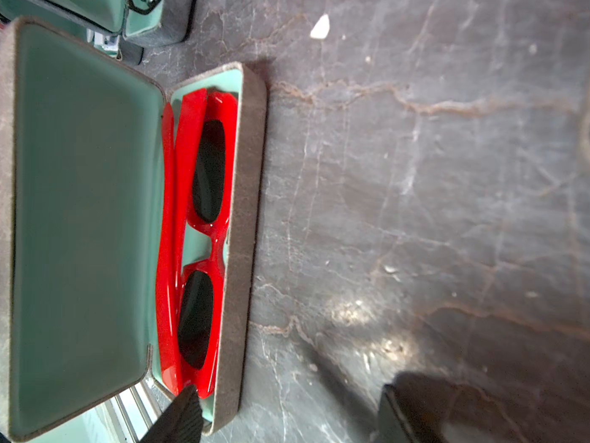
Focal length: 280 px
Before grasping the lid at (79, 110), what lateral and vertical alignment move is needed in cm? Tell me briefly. 9.3 cm to the left and 8.0 cm up, roughly.
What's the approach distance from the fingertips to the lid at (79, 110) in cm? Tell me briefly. Roughly 7.4 cm ahead of the tips.
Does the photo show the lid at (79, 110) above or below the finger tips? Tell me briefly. In the photo, the lid at (79, 110) is above the finger tips.
